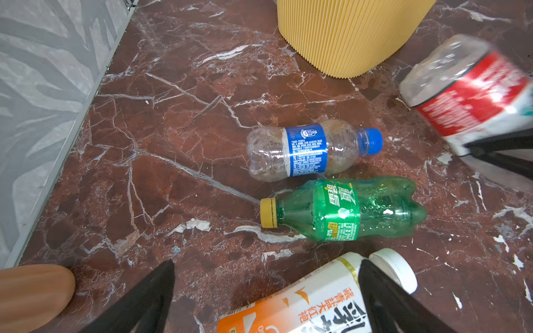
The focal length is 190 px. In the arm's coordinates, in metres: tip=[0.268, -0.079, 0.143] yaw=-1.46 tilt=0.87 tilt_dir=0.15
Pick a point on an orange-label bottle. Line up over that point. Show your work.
Orange-label bottle: at (302, 302)
Going straight down, the gripper lands at: (268, 261)
Error right in the image ≈ 0.031 m
Error up in the image ≈ -0.030 m
Image right, in the arm's axes = (cos(yaw), sin(yaw)) = (cos(-1.46), sin(-1.46)) = (0.111, -0.994)
Image up, in the arm's axes = (-sin(yaw), cos(yaw)) = (0.994, 0.111)
Move = error right × image right + error up × image up = 0.031 × (0.111, -0.994) + (-0.030) × (0.994, 0.111) = (-0.026, -0.034) m
Goal = tip + move = (0.268, -0.079) + (-0.026, -0.034) = (0.242, -0.113) m
Length of the move = √((-0.026)² + (-0.034)²) = 0.043 m
Lined up before moving (within 0.02 m)? 0.043 ≥ 0.02, so no
